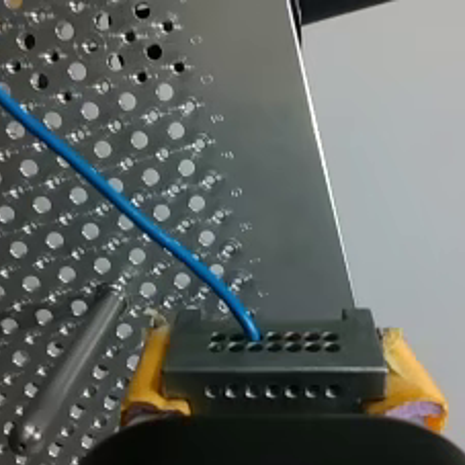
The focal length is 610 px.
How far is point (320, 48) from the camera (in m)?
0.328
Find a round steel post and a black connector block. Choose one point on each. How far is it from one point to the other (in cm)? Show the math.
Round steel post: at (66, 379), depth ≈ 23.6 cm
Black connector block: at (277, 359), depth ≈ 11.5 cm
Offset across the image ≈ 8.2 cm
Depth offset = 23.6 - 11.5 = 12.1 cm
Straight-line distance = √(offset across the image² + depth offset²) = √(8.2² + 12.1²) = 14.6 cm
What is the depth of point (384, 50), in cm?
33.0
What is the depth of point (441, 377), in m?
0.375
